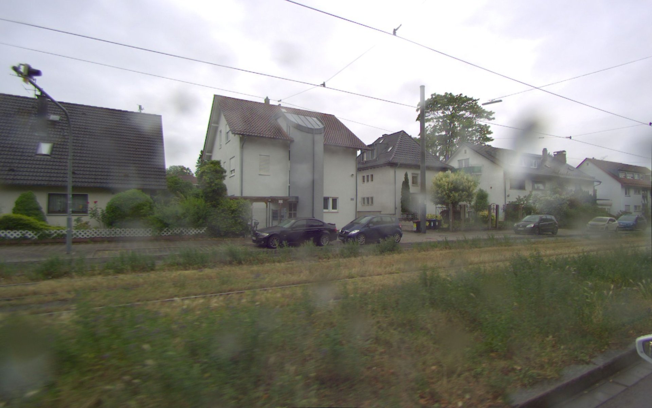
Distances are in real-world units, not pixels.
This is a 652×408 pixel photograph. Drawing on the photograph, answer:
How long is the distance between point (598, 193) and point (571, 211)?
84.1 feet

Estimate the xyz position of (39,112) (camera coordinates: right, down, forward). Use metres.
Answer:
(-18.33, -5.71, 21.18)

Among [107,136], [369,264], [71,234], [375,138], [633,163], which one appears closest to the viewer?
[369,264]

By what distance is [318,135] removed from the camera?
86.3 feet

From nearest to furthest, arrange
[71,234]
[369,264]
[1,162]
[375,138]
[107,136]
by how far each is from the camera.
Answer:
[369,264] < [71,234] < [1,162] < [107,136] < [375,138]

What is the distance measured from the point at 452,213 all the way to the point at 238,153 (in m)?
22.5

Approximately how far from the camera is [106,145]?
22325mm

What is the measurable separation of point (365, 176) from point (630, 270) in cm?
3262

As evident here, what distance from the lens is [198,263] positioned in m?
9.23

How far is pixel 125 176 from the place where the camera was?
21044 mm

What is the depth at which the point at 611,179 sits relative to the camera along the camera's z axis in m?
54.7

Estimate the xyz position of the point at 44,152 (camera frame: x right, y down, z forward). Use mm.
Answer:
(-16997, -3113, 20035)

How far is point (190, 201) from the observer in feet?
63.5

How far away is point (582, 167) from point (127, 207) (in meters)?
68.6

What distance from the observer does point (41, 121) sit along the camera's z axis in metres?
21.2

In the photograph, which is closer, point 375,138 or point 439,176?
point 439,176

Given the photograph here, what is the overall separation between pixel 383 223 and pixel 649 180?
67.7 m

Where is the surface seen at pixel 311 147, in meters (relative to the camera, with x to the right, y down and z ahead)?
(-1.28, -4.40, 25.74)

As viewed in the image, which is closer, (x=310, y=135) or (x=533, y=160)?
(x=310, y=135)

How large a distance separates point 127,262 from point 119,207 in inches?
488

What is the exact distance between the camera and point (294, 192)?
25597mm

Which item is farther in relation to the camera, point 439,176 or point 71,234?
point 439,176

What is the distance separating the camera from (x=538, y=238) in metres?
18.2
